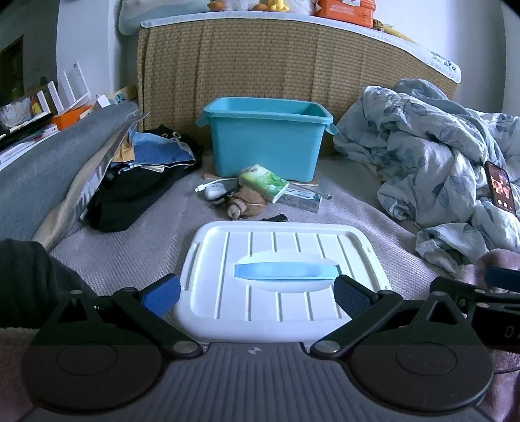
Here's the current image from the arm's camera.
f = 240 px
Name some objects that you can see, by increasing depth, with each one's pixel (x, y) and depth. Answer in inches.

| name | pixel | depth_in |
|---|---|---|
| white plastic lid | [214, 304] | 9.9 |
| brown plush toy | [247, 202] | 15.6 |
| black cloth bag | [120, 198] | 16.2 |
| green tissue pack | [257, 178] | 16.3 |
| small grey box | [309, 201] | 17.0 |
| teal plastic bin | [284, 137] | 18.2 |
| orange plastic box | [67, 119] | 19.4 |
| yellow toy | [377, 25] | 22.6 |

